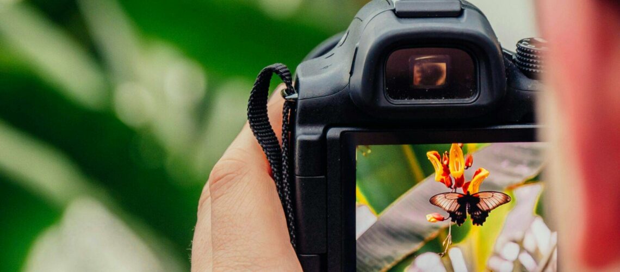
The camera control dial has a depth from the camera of 261 millimeters.
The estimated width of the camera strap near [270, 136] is 10 millimeters.
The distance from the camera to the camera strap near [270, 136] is 276 millimeters.
